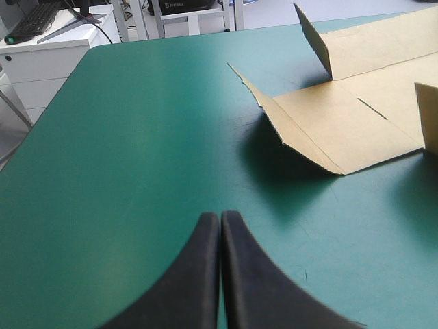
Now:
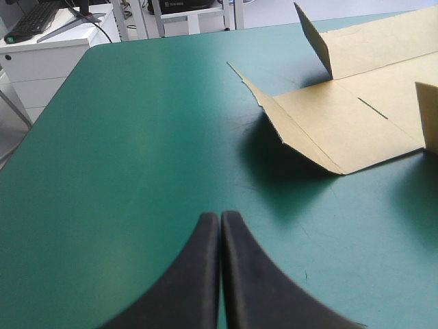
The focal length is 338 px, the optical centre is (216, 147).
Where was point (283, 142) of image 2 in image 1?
[283, 142]
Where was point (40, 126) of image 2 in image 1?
[41, 126]
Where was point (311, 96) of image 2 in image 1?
[311, 97]
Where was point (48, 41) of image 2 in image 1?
[48, 42]
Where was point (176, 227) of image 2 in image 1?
[176, 227]
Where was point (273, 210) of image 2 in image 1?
[273, 210]
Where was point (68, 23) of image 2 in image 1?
[69, 24]
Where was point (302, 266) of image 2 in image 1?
[302, 266]
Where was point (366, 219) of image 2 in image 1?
[366, 219]
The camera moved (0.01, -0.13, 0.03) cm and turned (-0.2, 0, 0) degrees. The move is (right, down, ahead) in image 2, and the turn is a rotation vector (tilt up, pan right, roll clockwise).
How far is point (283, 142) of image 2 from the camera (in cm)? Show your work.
In image 1: (283, 142)
Lens distortion: small
Without the rotation = (283, 142) rotated by (0.2, 0, 0) degrees = (283, 141)
Disparity in y = 141 - 142 = -1 px, too small to triangulate
Depth ≈ 33.5 cm
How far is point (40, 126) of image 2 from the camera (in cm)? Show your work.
In image 1: (41, 126)
Lens distortion: small
Without the rotation = (41, 126) rotated by (0.2, 0, 0) degrees = (41, 125)
Disparity in x = 41 - 40 = 1 px, too small to triangulate
Depth ≈ 52.1 cm
